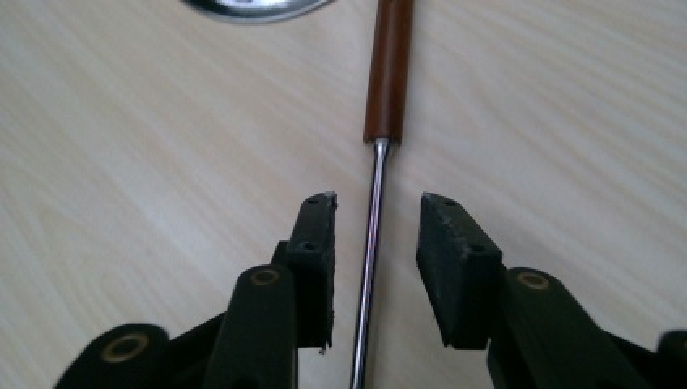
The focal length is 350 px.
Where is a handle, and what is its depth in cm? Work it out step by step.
Position in the image: (384, 89)
Edge pixels: (372, 69), (407, 72)
Apparent span = √((407 - 372)² + (72 - 69)²) = 35 px
True span ≈ 1.6 cm
Distance from the camera = focal length · true span / apparent span = 350 · 1.6 / 35 = 16.0 cm
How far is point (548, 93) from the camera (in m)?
0.160
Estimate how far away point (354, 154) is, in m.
0.167
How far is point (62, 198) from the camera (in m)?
0.185
